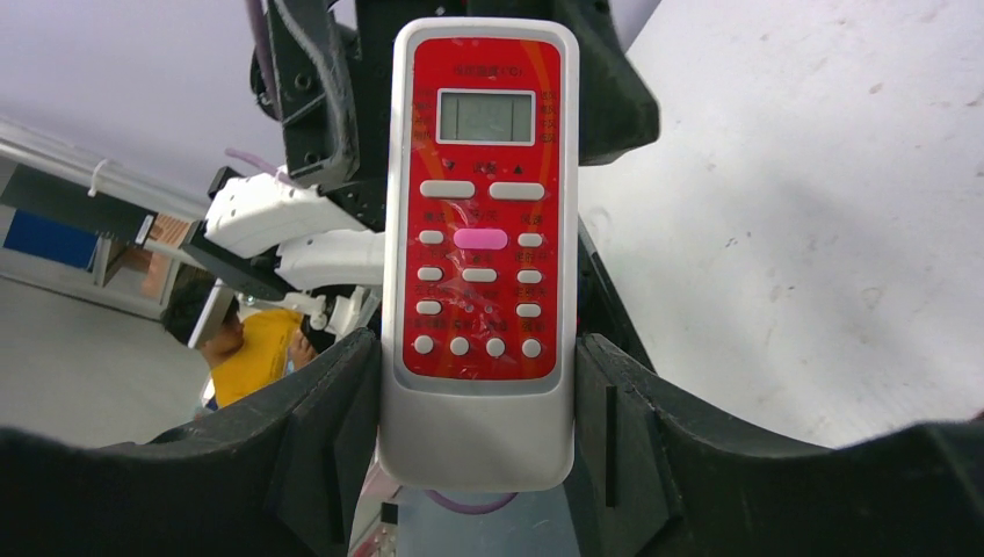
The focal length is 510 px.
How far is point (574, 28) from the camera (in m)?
0.198
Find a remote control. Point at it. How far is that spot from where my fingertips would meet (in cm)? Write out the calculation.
Where the fingertips would meet: pixel (478, 339), depth: about 14.9 cm
Remote control: pixel (479, 281), depth: about 13.6 cm
Forward = object depth - fingertip depth = 13.6 - 14.9 = -1.3 cm
Right of the fingertips: about 0.1 cm
Down from the fingertips: about -1.7 cm
Total distance = sqrt(forward^2 + right^2 + down^2) = sqrt((-1.3)^2 + 0.1^2 + (-1.7)^2) = 2.1 cm
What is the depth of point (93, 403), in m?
2.697
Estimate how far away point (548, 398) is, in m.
0.136
